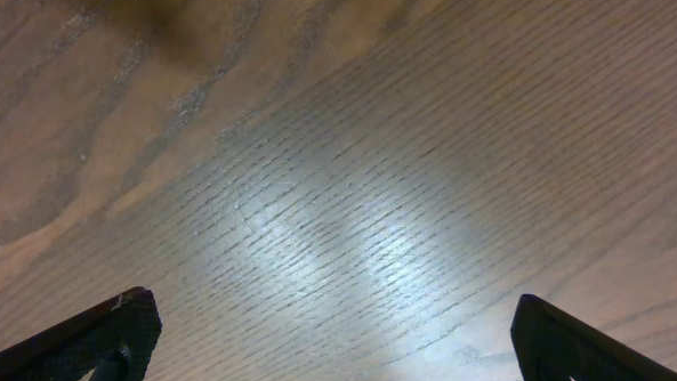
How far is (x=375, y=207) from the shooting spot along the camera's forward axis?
177 millimetres

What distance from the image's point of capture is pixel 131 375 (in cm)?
8.5

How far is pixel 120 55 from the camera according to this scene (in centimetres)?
13.5

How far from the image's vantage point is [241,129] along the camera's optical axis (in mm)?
153

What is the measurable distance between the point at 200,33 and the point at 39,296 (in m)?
0.154

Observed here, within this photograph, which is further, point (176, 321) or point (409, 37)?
point (176, 321)

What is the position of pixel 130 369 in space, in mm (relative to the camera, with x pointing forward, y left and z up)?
(84, 48, -41)

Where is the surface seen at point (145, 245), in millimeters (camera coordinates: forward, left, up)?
(173, 92, -26)

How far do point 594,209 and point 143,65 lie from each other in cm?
22.0

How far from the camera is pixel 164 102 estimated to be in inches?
5.70

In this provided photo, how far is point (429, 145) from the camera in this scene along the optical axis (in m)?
0.165

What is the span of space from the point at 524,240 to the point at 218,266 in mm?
158

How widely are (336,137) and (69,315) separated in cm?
16.5

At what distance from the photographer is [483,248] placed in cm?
19.5

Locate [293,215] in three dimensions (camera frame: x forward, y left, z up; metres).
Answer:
(0.174, 0.021, -0.011)

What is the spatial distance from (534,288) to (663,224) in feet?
0.243

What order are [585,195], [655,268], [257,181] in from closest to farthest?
1. [257,181]
2. [585,195]
3. [655,268]

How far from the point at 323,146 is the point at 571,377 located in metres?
0.115

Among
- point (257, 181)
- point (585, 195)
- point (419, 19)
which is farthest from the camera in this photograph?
point (585, 195)

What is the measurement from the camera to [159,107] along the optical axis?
146 mm

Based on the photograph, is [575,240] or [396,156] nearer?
[396,156]

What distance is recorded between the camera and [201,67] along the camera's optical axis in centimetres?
14.0

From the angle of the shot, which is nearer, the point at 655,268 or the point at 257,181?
the point at 257,181
